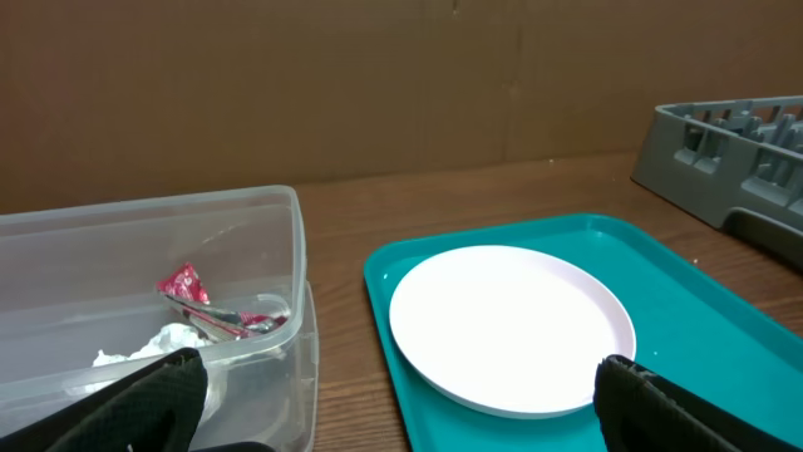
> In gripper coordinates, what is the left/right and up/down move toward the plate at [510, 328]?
It's 8.8cm to the right and 14.8cm down.
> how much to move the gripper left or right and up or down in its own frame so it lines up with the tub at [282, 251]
It's 10.6cm to the left and 10.6cm down in the gripper's frame.
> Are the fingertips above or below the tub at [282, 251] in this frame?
In the frame, the fingertips are below the tub at [282, 251].
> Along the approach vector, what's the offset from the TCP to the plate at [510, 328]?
About 19.2cm along the axis.
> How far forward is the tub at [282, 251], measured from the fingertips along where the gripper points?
I'd say 24.4cm.
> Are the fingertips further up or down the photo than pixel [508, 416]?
The fingertips are further up in the photo.
